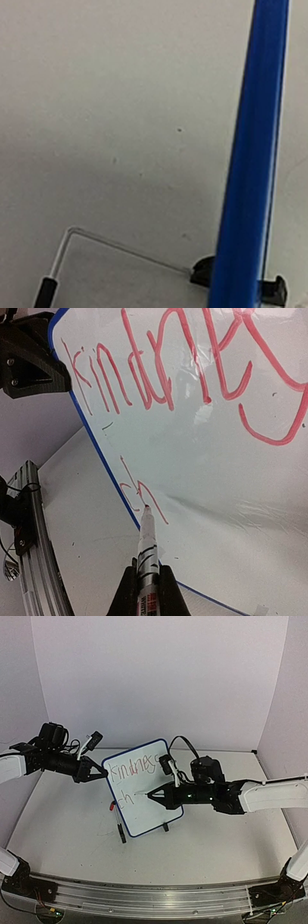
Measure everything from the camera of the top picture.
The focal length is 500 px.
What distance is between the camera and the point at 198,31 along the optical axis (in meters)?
0.547

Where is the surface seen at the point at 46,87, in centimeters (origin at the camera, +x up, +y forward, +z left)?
(6.0, 44.3, 9.7)

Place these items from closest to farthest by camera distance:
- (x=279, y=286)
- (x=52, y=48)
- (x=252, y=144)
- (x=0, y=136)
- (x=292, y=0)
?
(x=252, y=144) < (x=279, y=286) < (x=0, y=136) < (x=52, y=48) < (x=292, y=0)

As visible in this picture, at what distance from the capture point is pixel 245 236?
6.0 cm

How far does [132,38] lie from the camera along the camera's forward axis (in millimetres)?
512

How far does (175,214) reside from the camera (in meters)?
0.395

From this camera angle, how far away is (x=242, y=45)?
55.3 cm

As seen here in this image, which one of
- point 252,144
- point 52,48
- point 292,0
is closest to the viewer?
point 252,144

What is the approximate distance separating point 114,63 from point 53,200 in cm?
16.6

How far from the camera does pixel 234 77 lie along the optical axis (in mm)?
515

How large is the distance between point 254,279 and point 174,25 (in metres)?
0.508

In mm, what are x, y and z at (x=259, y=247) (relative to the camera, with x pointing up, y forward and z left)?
(-11, 60, -13)

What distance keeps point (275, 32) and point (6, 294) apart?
0.297 metres

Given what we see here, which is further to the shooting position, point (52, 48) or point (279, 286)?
point (52, 48)

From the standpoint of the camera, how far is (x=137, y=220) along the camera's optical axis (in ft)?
1.263

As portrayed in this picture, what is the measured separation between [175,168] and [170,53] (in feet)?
0.475

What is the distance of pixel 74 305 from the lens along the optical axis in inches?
13.02

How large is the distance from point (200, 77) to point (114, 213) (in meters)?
0.186

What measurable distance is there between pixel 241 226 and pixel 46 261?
30.5 centimetres

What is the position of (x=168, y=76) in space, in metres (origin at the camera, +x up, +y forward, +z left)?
(0.077, 0.491, -0.014)

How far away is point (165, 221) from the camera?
1.278ft

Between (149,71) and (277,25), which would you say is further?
(149,71)

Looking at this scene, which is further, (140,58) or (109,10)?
(109,10)
